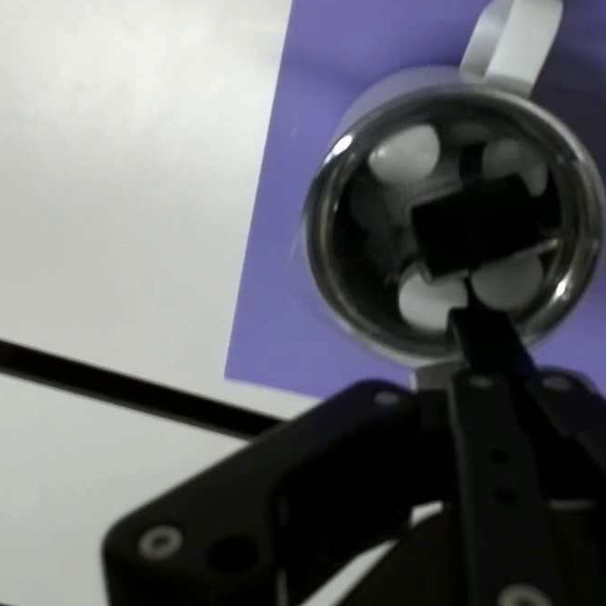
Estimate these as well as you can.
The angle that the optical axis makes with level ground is 65 degrees.
